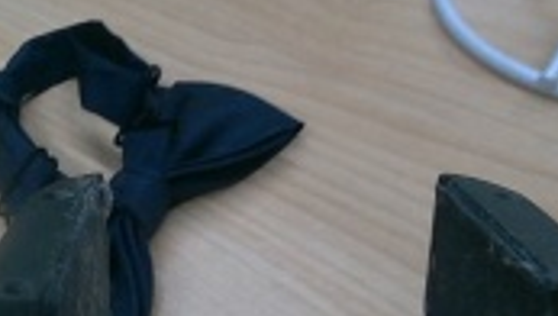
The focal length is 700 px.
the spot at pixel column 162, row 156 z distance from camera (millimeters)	194
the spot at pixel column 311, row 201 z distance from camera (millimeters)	201
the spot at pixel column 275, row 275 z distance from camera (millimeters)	184
